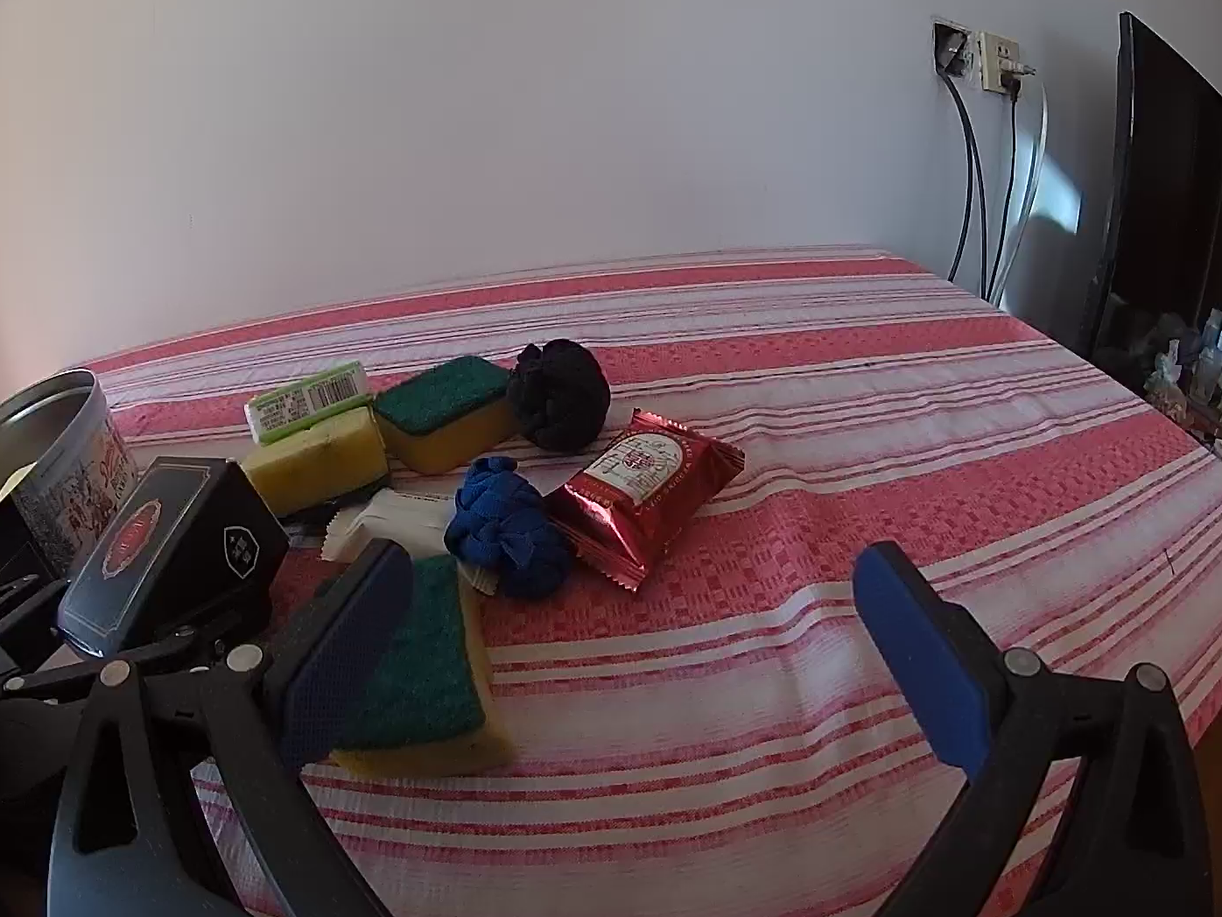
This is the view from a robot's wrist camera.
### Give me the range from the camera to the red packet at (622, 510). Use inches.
Roughly 7 inches

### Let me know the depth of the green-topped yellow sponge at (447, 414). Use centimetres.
Roughly 23 centimetres

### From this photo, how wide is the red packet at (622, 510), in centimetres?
Roughly 4 centimetres

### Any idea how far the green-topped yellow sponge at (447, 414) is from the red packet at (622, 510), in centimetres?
Roughly 10 centimetres

